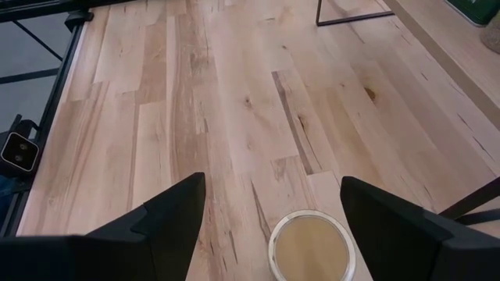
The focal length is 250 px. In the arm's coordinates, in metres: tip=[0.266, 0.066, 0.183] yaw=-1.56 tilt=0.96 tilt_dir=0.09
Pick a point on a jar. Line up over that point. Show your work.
Jar: pixel (310, 246)
Where the gripper would land: (278, 234)
Gap right in the picture ~ 0.022 m
Gap up in the picture ~ -0.008 m
Picture right, in the arm's axes = (cos(yaw), sin(yaw)) = (cos(-1.56), sin(-1.56)) = (0.011, -1.000)
Picture up, in the arm's axes = (-sin(yaw), cos(yaw)) = (1.000, 0.011)
Move = gap right * picture right + gap up * picture up = 0.022 * (0.011, -1.000) + (-0.008) * (1.000, 0.011) = (-0.008, -0.022) m
Goal = tip + move = (0.266, 0.066) + (-0.008, -0.022) = (0.258, 0.044) m
Distance to move = sqrt((-0.008)**2 + (-0.022)**2) = 0.023 m
Lined up already (within 0.02 m)? 0.023 >= 0.02, so no
